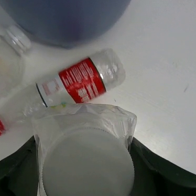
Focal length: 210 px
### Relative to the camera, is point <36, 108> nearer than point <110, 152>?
No.

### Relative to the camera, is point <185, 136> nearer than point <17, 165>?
No.

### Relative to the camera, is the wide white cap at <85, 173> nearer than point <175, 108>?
Yes.

